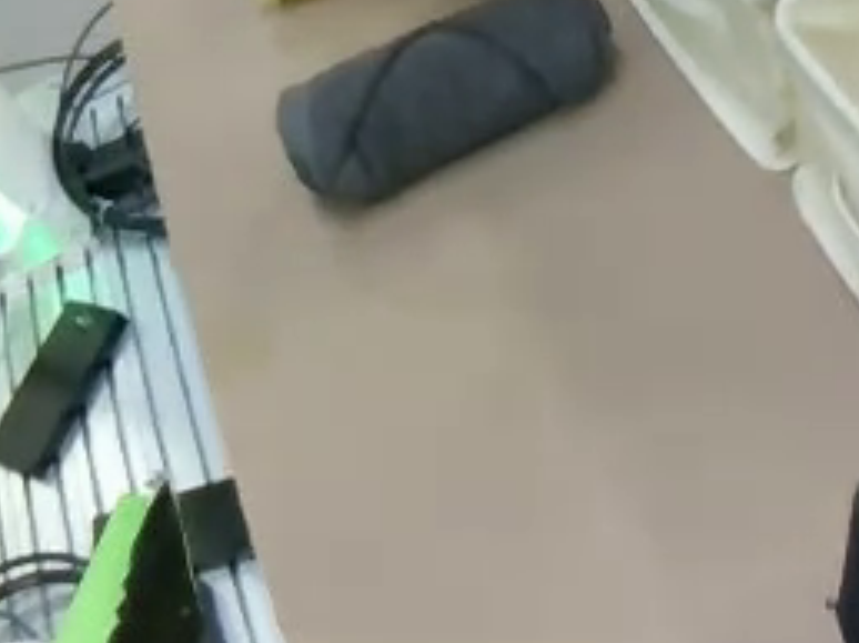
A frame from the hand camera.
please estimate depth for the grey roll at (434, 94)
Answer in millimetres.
~714 mm.
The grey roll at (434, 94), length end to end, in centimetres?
~20.8 cm.
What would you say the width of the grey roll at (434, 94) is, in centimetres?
~7.8 cm.
